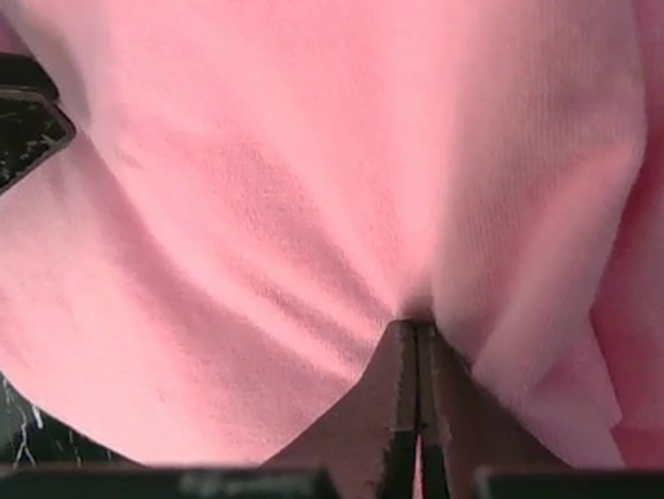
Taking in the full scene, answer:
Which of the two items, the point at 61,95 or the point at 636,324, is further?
the point at 61,95

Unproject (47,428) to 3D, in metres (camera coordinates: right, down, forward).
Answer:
(-0.111, 0.071, 0.308)

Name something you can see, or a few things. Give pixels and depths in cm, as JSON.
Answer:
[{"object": "pink cloth", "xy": [345, 29], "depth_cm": 13.0}]

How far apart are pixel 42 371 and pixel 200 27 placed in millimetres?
130

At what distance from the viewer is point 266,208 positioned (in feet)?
0.500

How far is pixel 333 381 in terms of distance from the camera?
161mm

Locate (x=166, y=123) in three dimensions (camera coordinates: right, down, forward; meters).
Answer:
(-0.034, -0.026, 0.160)

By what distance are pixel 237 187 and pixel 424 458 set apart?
0.085m

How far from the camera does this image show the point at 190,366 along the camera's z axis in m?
0.184

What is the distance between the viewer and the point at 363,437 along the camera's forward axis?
8.8 centimetres

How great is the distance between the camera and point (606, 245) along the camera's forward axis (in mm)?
111

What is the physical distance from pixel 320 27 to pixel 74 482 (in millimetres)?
110

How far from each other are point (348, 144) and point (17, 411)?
0.240 metres

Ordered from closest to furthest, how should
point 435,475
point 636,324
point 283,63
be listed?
point 435,475 → point 636,324 → point 283,63

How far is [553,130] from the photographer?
0.352 feet

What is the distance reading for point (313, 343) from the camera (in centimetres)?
15.9

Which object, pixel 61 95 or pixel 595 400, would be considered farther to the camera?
pixel 61 95

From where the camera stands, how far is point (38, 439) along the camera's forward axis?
31.9 centimetres
